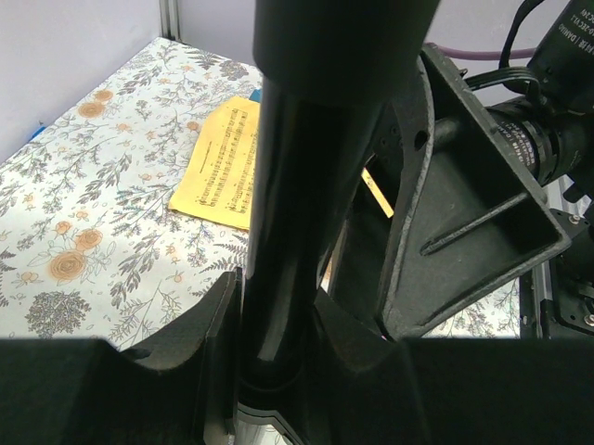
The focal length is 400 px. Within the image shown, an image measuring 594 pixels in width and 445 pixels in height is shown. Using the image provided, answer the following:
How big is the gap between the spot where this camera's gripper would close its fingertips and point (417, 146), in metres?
0.078

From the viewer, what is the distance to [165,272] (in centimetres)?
46.1

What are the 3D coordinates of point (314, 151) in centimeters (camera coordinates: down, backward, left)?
(-1.2, -6.7, -0.3)

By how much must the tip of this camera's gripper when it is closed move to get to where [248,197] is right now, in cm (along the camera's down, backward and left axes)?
(-5.5, -40.1, 5.8)

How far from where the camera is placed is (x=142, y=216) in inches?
19.86

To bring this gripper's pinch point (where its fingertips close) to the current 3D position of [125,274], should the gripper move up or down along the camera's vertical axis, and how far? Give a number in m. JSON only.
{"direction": "down", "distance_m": 0.040}

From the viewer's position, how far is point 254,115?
23.48 inches

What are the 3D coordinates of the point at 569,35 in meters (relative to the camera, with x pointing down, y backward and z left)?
(-0.089, -0.197, -0.130)

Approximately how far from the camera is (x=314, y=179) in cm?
7.2

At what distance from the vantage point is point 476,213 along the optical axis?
6.39 inches

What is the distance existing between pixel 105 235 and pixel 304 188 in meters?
0.469

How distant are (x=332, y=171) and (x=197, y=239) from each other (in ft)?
1.461

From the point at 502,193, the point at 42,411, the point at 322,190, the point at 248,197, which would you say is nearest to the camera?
the point at 42,411

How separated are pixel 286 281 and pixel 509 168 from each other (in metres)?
0.113

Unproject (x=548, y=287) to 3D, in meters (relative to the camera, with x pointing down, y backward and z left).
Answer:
(0.085, -0.528, -0.324)

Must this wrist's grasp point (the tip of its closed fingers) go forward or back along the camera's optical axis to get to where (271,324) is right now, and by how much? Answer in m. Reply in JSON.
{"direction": "back", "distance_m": 0.047}

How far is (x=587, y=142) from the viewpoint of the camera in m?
0.233

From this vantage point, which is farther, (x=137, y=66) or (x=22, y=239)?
(x=137, y=66)

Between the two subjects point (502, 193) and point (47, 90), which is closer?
point (502, 193)

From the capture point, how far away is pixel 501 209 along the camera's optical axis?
0.518 feet

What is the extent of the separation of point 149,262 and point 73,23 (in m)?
0.396

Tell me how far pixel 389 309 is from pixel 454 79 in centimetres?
10.2

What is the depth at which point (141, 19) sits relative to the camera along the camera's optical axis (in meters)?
0.727

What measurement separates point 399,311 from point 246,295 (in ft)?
0.188

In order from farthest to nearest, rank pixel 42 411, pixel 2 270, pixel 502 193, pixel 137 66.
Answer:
pixel 137 66 → pixel 2 270 → pixel 502 193 → pixel 42 411

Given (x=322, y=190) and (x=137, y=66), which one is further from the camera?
(x=137, y=66)

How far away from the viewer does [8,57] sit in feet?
1.609
